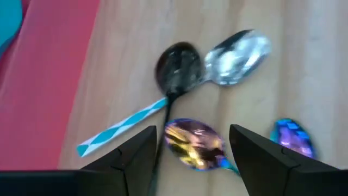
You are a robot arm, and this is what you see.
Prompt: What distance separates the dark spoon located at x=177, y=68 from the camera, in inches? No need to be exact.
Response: 6 inches

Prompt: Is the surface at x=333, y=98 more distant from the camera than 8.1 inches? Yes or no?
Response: No

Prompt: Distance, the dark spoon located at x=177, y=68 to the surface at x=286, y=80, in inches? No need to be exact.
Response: 4 inches

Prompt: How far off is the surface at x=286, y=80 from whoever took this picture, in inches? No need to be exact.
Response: 6 inches

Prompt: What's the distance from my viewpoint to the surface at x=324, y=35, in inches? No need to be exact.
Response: 6 inches

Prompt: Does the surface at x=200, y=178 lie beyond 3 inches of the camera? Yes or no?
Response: Yes

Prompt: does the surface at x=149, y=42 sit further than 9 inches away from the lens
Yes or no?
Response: No

